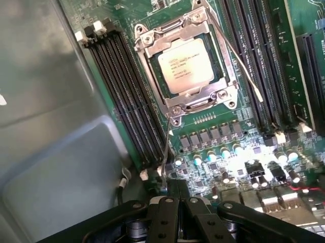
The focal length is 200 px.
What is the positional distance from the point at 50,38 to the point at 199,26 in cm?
12.5

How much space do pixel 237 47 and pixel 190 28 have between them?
0.141 feet

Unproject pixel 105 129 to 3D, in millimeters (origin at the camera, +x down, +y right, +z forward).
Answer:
(5, -58, 206)

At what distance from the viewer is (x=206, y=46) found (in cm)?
17.3

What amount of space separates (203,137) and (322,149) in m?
0.11

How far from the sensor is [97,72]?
201 millimetres

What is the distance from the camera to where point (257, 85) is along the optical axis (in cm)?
17.7

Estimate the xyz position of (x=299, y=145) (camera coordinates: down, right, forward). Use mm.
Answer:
(21, 132, 189)

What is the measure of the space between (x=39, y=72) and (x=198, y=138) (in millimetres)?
149

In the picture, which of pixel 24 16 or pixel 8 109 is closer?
pixel 8 109

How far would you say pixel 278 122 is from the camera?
0.18 meters

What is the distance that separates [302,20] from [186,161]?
161 mm

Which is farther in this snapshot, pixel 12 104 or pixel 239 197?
pixel 239 197

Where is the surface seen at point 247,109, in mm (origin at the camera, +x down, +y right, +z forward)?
(-14, 80, 187)

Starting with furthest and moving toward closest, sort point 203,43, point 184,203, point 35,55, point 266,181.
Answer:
point 266,181
point 203,43
point 35,55
point 184,203

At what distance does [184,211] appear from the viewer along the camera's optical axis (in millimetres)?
105

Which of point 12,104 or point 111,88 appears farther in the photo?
point 111,88

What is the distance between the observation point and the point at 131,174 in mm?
219

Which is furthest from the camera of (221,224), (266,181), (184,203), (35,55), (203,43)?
(266,181)

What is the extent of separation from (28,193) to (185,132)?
0.14m

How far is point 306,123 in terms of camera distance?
0.526 ft

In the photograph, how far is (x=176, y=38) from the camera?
172 mm

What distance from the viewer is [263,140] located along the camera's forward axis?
0.19 meters
